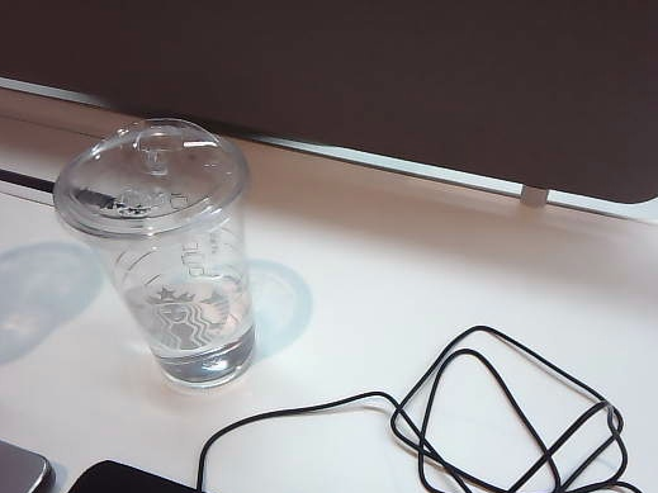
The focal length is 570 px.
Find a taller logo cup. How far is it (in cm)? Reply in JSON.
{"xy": [174, 254], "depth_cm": 28.7}
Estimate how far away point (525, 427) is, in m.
0.361
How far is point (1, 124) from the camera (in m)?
0.604
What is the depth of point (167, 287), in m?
0.302
